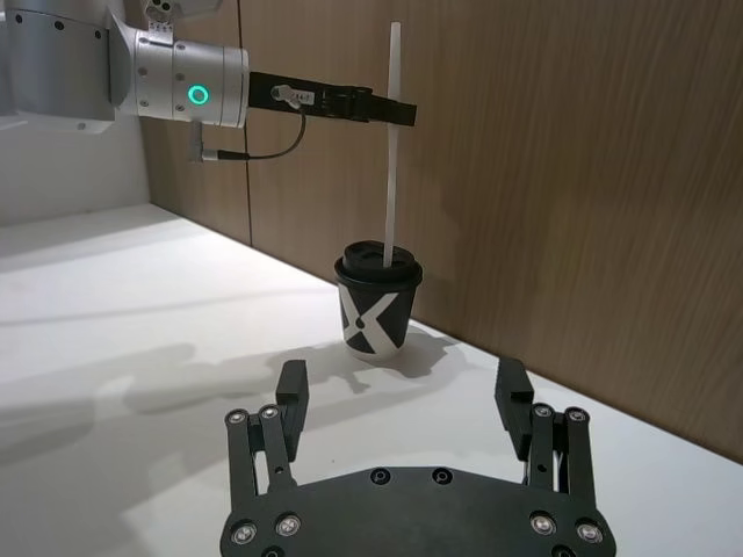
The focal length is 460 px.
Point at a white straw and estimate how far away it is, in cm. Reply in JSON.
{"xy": [390, 232], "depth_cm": 44.0}
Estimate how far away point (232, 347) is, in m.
0.487
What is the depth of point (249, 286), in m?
0.629
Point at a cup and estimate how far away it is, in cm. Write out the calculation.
Pixel: (377, 293)
Endpoints: (339, 291), (409, 312)
Apparent span = sqrt((409 - 339)**2 + (312 - 291)**2) = 73 px
Real span ~ 7.3 cm
Distance from the camera = focal length * real span / apparent span = 460 * 7.3 / 73 = 46.0 cm
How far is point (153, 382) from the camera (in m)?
0.425
